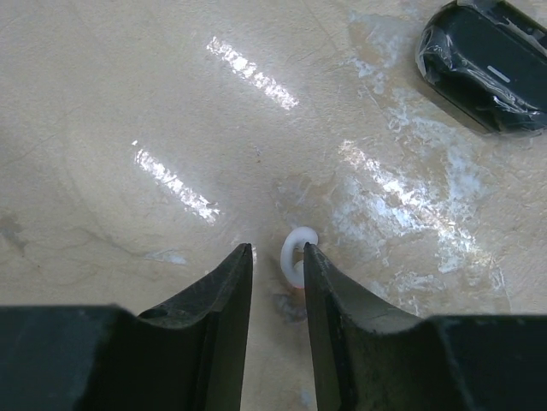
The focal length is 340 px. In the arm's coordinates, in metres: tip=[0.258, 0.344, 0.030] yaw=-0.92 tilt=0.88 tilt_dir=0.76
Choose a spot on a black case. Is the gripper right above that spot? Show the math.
Black case: at (482, 63)
Where the gripper would land: (282, 247)
Offset right in the image ~ 0.081 m
Offset up in the image ~ 0.074 m
Image right, in the arm's axes = (cos(yaw), sin(yaw)) = (cos(-0.92), sin(-0.92)) = (0.606, -0.796)
Image up, in the arm's axes = (-sin(yaw), cos(yaw)) = (0.796, 0.606)
Move = offset right * image right + offset up * image up = 0.081 * (0.606, -0.796) + 0.074 * (0.796, 0.606) = (0.108, -0.020) m
New position = tip + move = (0.258, 0.344) + (0.108, -0.020) = (0.366, 0.324) m
Distance to move = sqrt(0.108**2 + (-0.020)**2) = 0.110 m
Lined up (within 0.02 m)? 0.110 >= 0.02, so no
